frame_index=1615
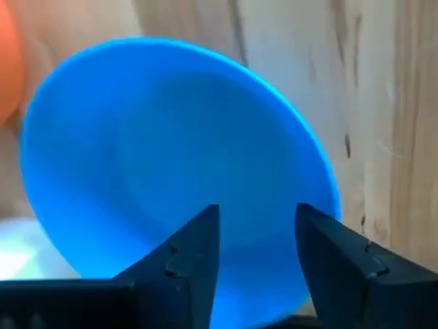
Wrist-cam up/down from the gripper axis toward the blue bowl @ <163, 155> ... up
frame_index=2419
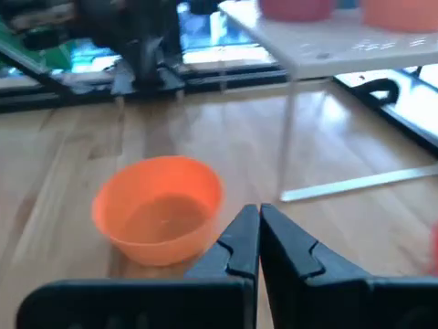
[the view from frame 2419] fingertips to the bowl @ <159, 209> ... 23.1 cm
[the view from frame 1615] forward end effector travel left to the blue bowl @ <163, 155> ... 3.8 cm
